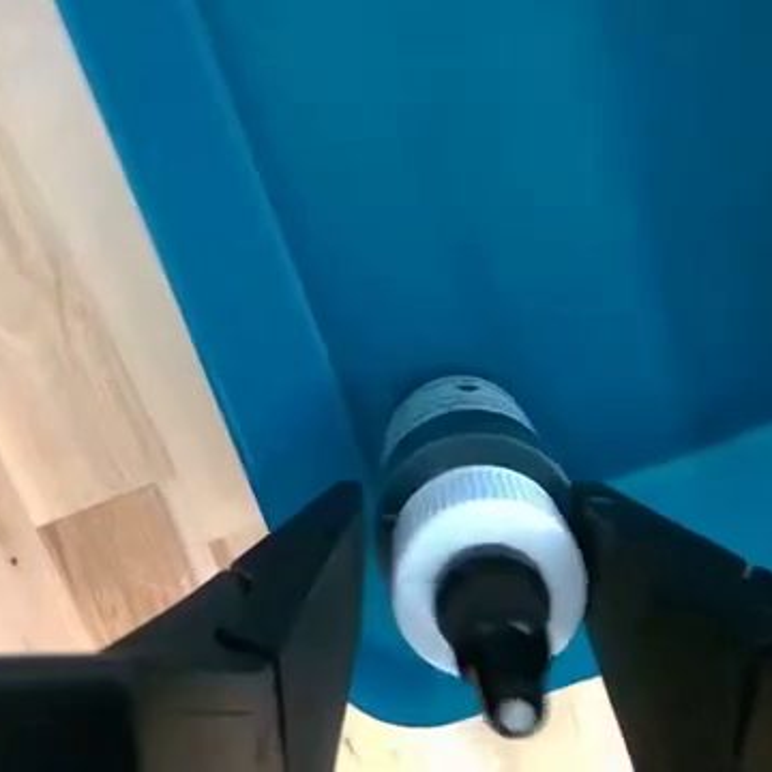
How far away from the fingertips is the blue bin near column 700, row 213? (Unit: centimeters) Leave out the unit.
11.1
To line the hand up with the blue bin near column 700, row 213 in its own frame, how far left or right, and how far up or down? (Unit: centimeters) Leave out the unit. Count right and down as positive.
6.4, -3.6
